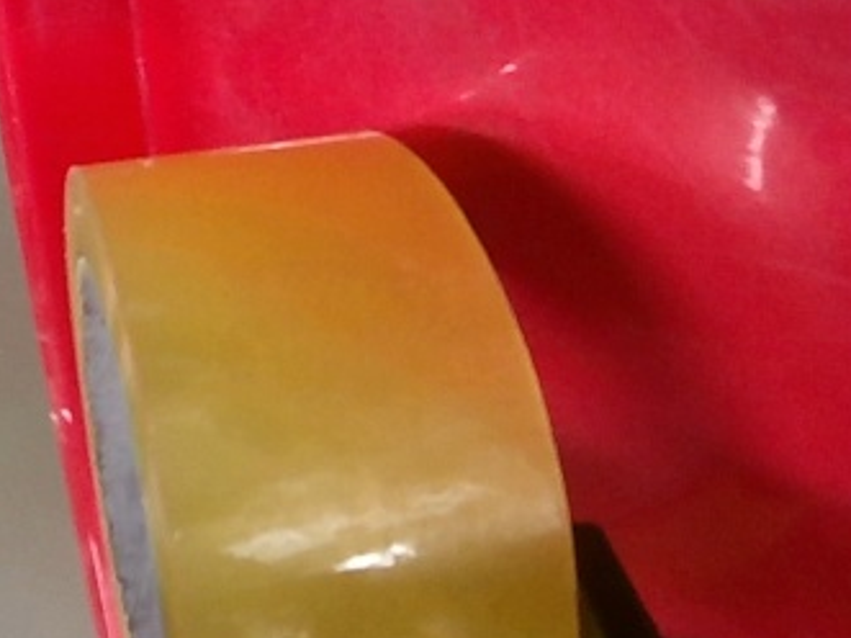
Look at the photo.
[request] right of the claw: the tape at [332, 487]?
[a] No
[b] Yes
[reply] b
